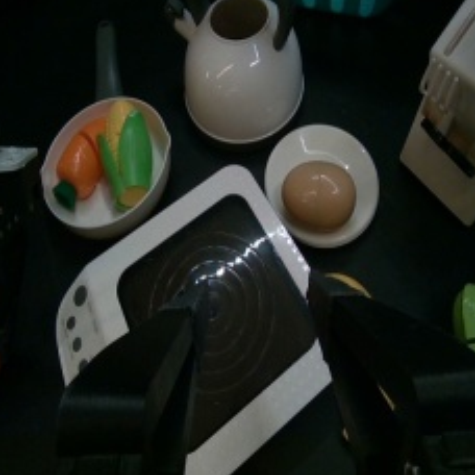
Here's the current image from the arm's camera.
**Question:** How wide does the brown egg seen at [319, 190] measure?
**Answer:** 52 millimetres

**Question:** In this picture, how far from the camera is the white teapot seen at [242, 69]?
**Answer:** 259 millimetres

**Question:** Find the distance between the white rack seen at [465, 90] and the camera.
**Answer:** 187 millimetres

